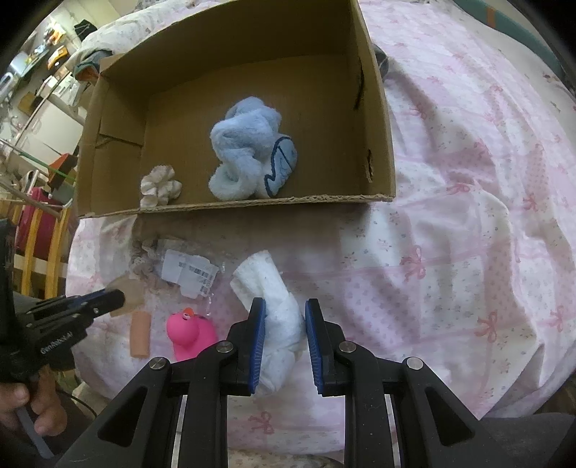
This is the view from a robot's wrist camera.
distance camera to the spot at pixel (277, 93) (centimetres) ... 19.2
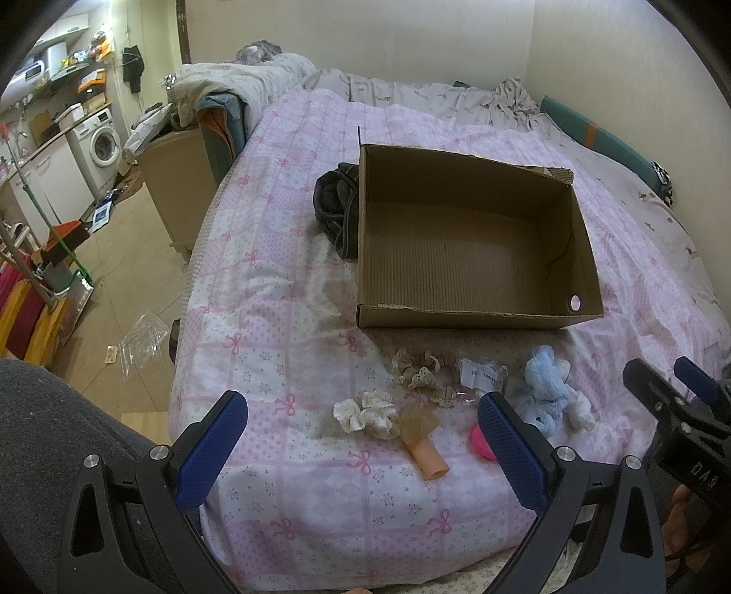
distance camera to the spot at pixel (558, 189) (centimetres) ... 28.6
